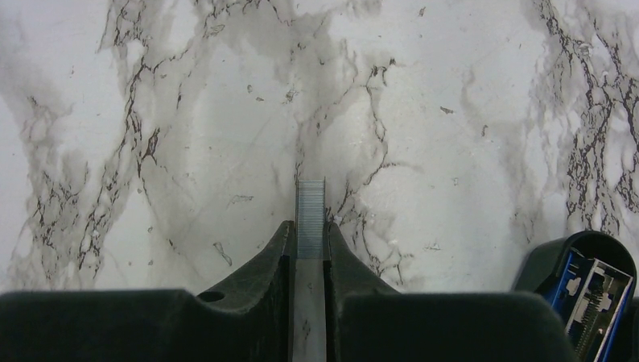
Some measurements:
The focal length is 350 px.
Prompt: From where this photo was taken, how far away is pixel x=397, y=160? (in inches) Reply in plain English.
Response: 6.3 in from the camera.

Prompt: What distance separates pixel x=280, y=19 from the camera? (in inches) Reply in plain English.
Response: 7.1 in from the camera.

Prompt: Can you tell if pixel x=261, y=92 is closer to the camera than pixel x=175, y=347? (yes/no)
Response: no

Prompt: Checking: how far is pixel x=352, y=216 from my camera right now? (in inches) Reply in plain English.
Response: Around 6.1 in.

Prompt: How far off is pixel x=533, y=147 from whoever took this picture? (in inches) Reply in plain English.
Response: 6.2 in.

